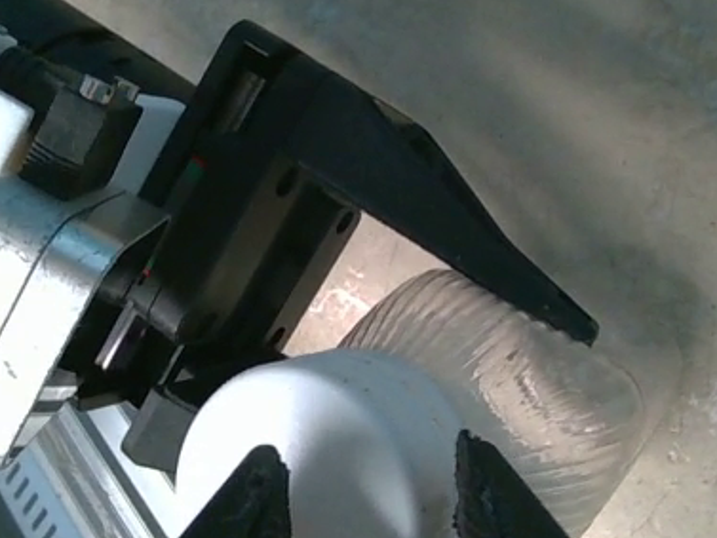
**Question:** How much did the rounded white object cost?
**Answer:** The photo can't show its price.

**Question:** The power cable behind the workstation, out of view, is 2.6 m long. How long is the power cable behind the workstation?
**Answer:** 2.6 m

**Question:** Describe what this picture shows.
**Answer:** A black robotic gripper is beside a clear ribbed plastic object and a rounded white object, above a grayish-beige surface, with metal machine parts on the left.

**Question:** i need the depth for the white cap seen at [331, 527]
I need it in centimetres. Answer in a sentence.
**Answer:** I'd estimate 9.6 cm.

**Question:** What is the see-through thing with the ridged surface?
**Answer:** It looks like a clear plastic bottle or container.

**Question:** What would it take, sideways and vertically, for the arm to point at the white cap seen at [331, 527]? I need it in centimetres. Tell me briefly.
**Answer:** About 0.5 cm left and 0.6 cm down.

